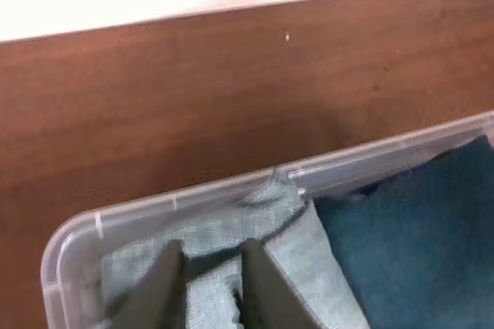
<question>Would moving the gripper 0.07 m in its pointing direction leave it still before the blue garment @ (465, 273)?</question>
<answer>Yes</answer>
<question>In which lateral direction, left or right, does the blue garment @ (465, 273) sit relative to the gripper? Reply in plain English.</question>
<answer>The answer is right.</answer>
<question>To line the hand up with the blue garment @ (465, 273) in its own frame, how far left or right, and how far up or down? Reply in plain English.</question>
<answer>Go 0.156 m right and 0.131 m down.</answer>
